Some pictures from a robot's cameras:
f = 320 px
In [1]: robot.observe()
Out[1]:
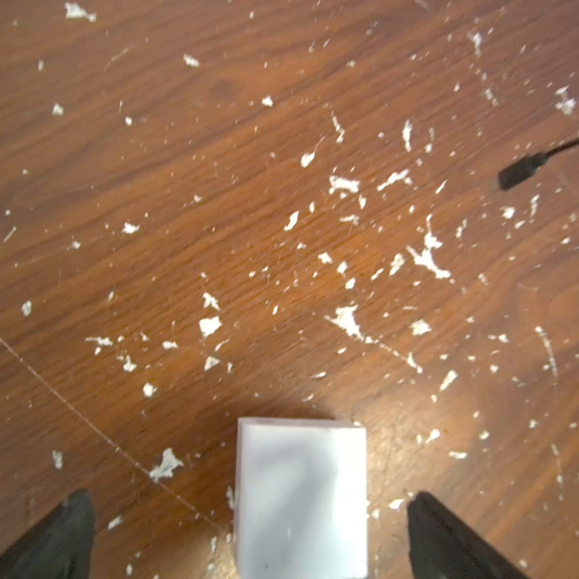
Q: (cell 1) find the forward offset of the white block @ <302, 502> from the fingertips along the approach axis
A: 0.5 inches.
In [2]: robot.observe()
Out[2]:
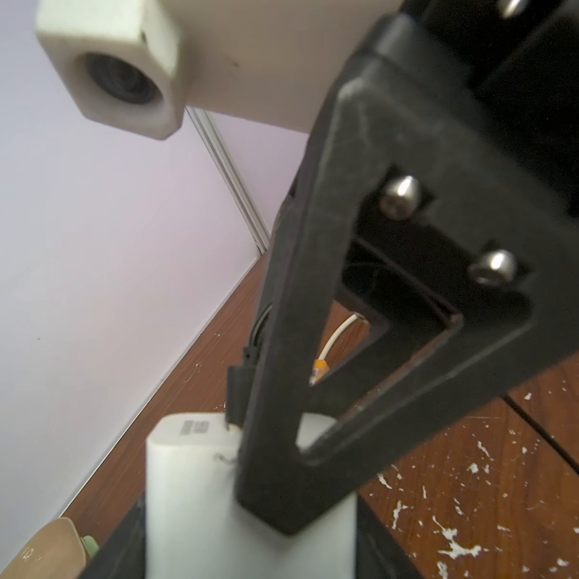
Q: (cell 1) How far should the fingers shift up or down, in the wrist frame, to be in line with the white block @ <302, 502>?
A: 0.8 inches down.
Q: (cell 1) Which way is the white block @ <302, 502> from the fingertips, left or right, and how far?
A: 0.8 inches to the right.
